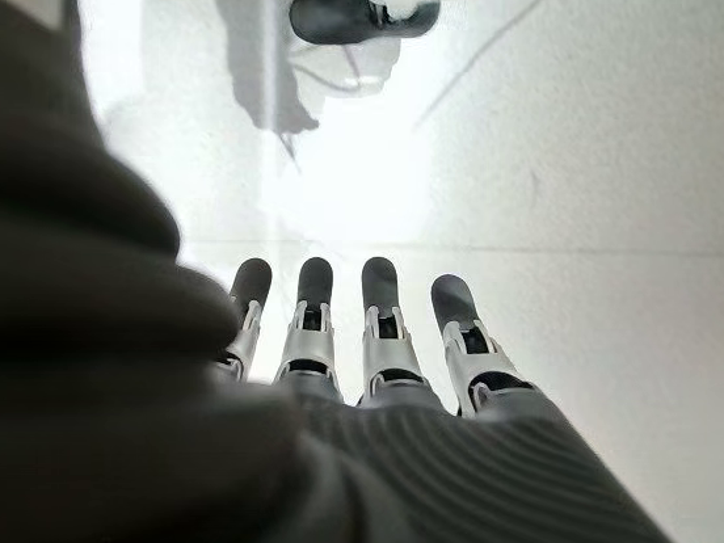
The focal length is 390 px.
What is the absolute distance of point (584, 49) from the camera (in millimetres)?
517

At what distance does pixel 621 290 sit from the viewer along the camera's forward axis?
2.096ft

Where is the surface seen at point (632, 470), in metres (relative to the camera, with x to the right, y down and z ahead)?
(0.479, 0.355, 0.769)

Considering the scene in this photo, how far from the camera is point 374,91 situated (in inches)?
20.03

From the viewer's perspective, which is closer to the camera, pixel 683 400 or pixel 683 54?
pixel 683 54

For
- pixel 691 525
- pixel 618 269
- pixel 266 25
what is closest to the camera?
pixel 266 25

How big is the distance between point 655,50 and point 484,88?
211 millimetres

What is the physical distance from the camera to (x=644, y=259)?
24.55 inches

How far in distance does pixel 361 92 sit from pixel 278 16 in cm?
13.6

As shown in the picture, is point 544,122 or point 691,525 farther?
point 691,525

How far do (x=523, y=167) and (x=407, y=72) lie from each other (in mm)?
203

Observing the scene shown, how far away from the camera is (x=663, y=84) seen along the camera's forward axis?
0.541m

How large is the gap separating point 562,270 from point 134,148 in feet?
2.090

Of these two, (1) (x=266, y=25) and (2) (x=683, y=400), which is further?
(2) (x=683, y=400)

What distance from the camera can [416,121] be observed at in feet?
1.729

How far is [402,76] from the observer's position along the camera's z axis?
0.506 m

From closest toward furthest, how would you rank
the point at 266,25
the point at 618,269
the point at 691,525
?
the point at 266,25
the point at 618,269
the point at 691,525

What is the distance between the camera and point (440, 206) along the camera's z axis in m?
0.571

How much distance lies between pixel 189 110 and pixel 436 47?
0.326 meters

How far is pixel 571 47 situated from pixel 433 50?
0.551 feet

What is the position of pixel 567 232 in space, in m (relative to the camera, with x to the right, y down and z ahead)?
(0.287, -0.055, 0.599)

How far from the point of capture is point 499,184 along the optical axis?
56.6cm

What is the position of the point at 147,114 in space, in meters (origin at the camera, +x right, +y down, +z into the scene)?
(-0.286, -0.210, 0.487)
